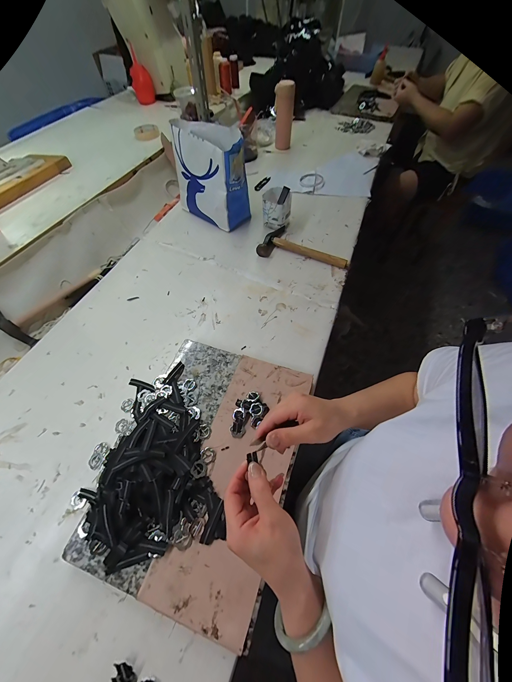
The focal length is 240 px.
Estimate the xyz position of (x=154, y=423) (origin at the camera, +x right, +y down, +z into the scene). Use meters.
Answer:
(-0.172, 0.140, 0.414)

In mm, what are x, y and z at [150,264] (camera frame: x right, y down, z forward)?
(-291, -213, 678)

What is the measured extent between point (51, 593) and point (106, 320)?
47.3cm

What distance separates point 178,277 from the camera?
65.4 cm

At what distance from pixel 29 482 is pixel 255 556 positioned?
1.363ft

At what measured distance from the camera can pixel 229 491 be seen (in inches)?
10.74

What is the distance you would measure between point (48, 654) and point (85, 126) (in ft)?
5.225

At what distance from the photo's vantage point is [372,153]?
3.192 ft

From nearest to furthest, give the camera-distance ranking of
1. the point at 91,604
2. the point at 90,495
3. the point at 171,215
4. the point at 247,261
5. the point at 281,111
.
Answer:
1. the point at 91,604
2. the point at 90,495
3. the point at 247,261
4. the point at 171,215
5. the point at 281,111

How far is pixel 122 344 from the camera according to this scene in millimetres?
547

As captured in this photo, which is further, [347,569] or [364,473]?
[364,473]

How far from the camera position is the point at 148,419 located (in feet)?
1.373

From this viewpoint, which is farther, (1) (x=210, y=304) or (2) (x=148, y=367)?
(1) (x=210, y=304)

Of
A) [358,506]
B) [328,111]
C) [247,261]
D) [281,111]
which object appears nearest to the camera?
[358,506]

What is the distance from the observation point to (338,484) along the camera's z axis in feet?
0.964

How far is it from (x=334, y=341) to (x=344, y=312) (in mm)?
164

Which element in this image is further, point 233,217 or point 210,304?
point 233,217

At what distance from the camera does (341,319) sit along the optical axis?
127.6 cm

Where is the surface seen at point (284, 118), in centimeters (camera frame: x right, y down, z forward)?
(10.6, -83.8, 92.3)

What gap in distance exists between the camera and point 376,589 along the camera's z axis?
0.671 ft

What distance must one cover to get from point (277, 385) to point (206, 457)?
0.176m

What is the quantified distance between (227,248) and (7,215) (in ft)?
1.917

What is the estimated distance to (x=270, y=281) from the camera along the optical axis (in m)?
0.638
